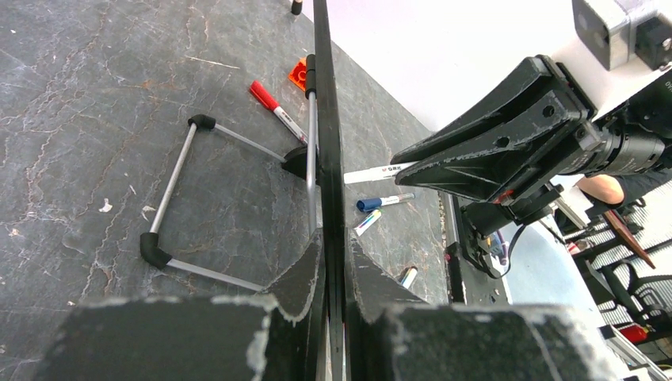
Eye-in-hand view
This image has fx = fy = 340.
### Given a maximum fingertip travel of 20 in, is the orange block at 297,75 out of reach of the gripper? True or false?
false

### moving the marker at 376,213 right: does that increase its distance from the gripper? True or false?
true

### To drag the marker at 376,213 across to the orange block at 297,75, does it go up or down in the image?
up

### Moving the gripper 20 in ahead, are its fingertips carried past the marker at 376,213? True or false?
true

